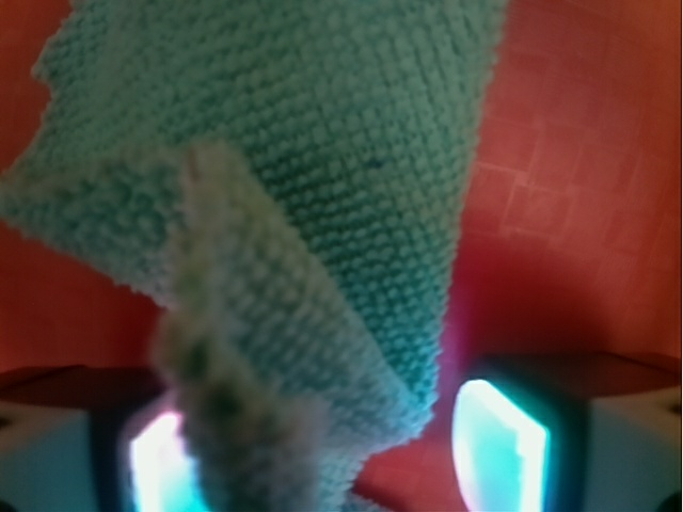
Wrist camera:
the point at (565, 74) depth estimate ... 6.7 cm
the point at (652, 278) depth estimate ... 7.9 cm
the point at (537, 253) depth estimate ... 7.7 cm
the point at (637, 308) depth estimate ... 8.1 cm
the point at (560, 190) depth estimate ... 7.4 cm
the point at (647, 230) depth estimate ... 7.6 cm
